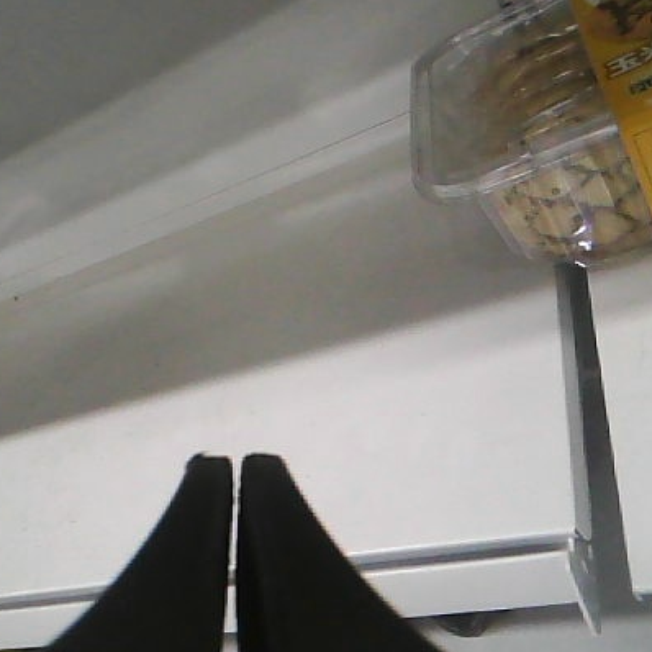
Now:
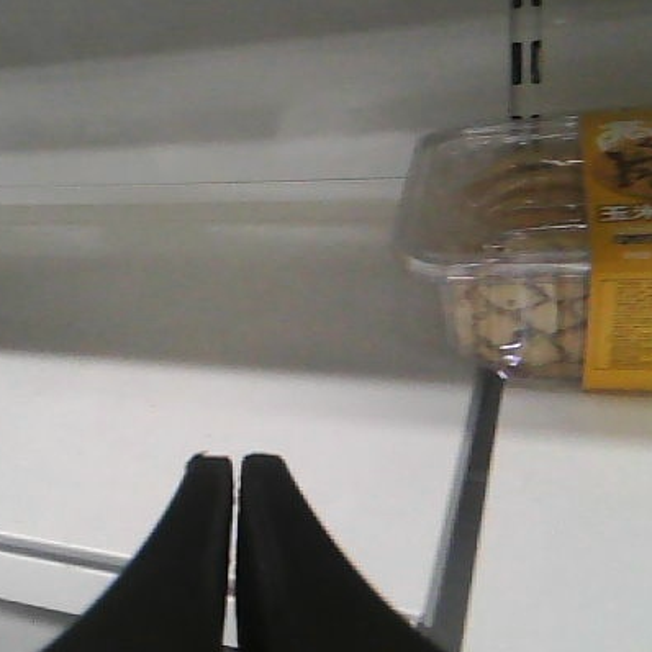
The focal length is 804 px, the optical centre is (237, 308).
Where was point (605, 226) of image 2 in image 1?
[618, 81]
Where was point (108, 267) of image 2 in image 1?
[176, 297]
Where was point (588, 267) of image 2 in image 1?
[616, 128]
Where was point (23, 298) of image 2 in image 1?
[111, 353]
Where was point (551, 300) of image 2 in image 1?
[595, 174]
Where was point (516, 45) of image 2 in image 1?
out of view
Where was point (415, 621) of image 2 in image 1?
[572, 538]
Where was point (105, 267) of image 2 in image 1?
[173, 298]
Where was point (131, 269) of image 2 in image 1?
[197, 290]
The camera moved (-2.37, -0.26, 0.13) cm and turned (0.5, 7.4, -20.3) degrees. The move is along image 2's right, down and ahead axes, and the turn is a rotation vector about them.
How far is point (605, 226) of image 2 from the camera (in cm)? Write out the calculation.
In image 1: (618, 81)
Lens distortion: small
Corrected for the turn = (618, 81) rotated by (-0.5, -7.4, 20.3) degrees = (548, 221)
Shift in x = 548 - 605 = -57 px
Pixels from centre = 548 - 237 = 311 px
Depth = (focal length * move right - pixels from centre * move ahead) / shift = (804 * (-2.37) - 311 * 0.13) / (-57) = (-1905.48 - 40.43) / (-57) = -1945.91 / (-57) = 34.1 cm
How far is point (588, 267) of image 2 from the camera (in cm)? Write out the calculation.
In image 1: (616, 128)
Lens distortion: small
Corrected for the turn = (616, 128) rotated by (-0.5, -7.4, 20.3) degrees = (532, 262)
Shift in x = 532 - 588 = -56 px
Pixels from centre = 532 - 237 = 295 px
Depth = (focal length * move right - pixels from centre * move ahead) / shift = (804 * (-2.37) - 295 * 0.13) / (-56) = (-1905.48 - 38.35) / (-56) = -1943.83 / (-56) = 34.7 cm
